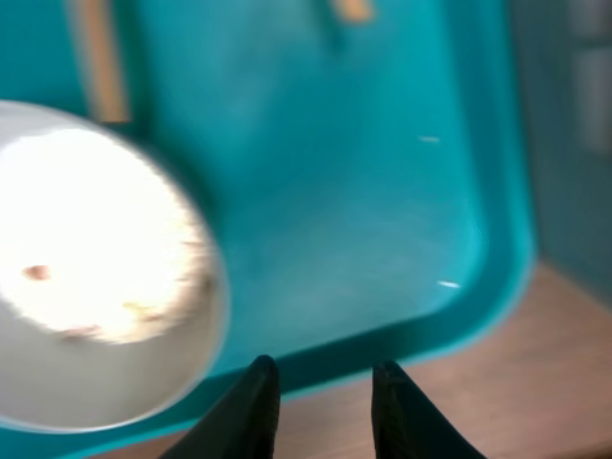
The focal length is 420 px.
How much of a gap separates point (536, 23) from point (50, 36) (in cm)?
16.9

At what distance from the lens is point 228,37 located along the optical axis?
6.01 inches

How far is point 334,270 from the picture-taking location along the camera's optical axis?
0.186 meters

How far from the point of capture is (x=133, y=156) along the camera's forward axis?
0.514 feet

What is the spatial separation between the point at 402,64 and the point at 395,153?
0.111ft

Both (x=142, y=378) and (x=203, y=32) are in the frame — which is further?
(x=142, y=378)

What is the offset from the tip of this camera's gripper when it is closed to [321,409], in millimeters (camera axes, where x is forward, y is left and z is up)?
(122, -4, -61)

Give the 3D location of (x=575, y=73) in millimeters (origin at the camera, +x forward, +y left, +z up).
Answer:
(120, -81, 47)

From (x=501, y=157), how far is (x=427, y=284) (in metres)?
0.065

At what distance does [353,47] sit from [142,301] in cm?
13.4

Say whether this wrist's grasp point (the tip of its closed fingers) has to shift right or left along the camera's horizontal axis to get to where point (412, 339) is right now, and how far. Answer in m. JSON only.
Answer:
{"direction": "right", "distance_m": 0.046}

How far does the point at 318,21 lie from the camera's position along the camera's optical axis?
0.150 metres

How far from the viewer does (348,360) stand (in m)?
0.198

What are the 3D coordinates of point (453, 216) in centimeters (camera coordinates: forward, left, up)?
(17.7, -6.4, 0.6)

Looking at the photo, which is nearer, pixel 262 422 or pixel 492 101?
pixel 262 422

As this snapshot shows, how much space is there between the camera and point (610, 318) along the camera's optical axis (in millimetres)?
196

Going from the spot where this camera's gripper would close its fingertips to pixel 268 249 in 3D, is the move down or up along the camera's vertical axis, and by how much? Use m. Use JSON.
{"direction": "up", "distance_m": 0.025}

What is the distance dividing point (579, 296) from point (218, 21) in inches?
7.88

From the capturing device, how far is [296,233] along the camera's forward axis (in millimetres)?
180

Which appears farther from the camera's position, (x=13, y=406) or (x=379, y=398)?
(x=13, y=406)

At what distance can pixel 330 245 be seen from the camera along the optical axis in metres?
0.182

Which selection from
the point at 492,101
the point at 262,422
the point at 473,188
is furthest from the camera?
the point at 473,188

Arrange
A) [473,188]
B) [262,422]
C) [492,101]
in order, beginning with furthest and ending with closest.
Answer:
[473,188] → [492,101] → [262,422]

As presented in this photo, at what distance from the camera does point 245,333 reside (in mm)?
199

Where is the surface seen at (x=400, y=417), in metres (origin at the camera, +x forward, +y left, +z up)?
(0.066, -0.015, -0.030)

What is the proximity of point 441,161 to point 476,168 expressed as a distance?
1.5 cm

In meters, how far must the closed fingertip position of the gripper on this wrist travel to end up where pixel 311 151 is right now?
0.098
